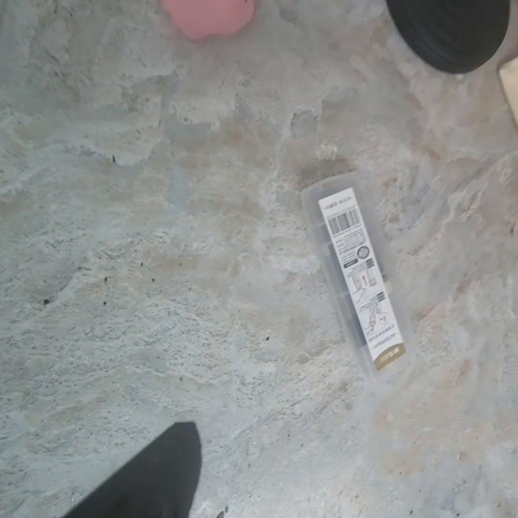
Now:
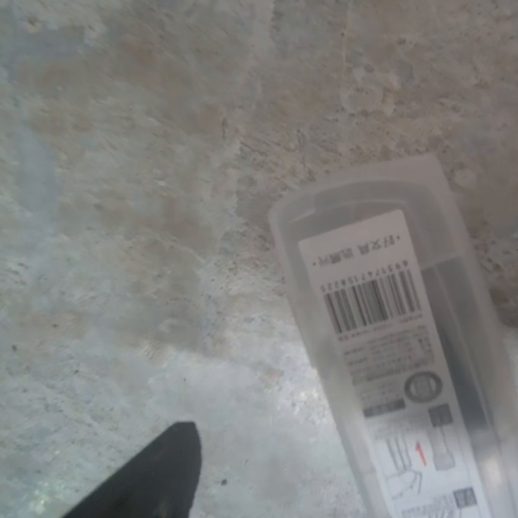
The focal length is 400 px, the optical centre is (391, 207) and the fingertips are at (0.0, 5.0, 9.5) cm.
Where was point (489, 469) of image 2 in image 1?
[388, 285]
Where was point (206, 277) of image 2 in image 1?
[261, 231]
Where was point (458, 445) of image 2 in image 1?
[377, 275]
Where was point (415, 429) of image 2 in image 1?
[361, 270]
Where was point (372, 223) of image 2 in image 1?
[343, 192]
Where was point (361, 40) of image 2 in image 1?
[322, 134]
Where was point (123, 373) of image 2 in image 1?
[216, 285]
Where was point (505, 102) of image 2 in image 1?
[371, 157]
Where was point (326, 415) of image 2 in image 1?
[316, 291]
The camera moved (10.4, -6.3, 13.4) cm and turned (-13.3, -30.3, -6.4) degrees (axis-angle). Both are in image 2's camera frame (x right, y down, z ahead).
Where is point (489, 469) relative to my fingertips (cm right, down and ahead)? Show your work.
In image 1: (388, 285)
Lens distortion: small
Corrected for the turn = (388, 285) rotated by (13.3, 30.3, 6.4) degrees = (614, 206)
Disparity in y = 206 - 469 = -263 px
Pixels from centre = 206 - 207 = -1 px
Depth = (focal length * move down - pixels from centre * move ahead) / disparity = (400 * (-6.3) - (-1) * 13.4) / (-263) = (-2520 - (-13.4)) / (-263) = -2506.6 / (-263) = 9.5 cm
Right of the camera ≈ 2.3 cm
Down from the camera ≈ 5.8 cm
From the fingertips = (right, down, depth) - fingertips = (2.3, 5.8, 9.5) - (0.0, 5.0, 9.5) = (2.3, 0.8, 0.0) cm
Would the fingertips close on that exact spot? maybe
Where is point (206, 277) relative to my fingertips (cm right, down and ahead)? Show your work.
In image 1: (261, 231)
Lens distortion: small
Corrected for the turn = (261, 231) rotated by (13.3, 30.3, 6.4) degrees = (482, 133)
Disparity in x = 482 - 206 = 276 px
Pixels from centre = 482 - 391 = 91 px
Depth = (focal length * move right - pixels from centre * move ahead) / disparity = (400 * 10.4 - 91 * 13.4) / 276 = (4160 - 1219.4) / 276 = 2940.6 / 276 = 10.7 cm
Right of the camera ≈ -4.9 cm
Down from the camera ≈ 1.7 cm
From the fingertips = (right, down, depth) - fingertips = (-4.9, 1.7, 10.7) - (0.0, 5.0, 9.5) = (-4.9, -3.3, 1.2) cm
Would the fingertips close on that exact spot? no
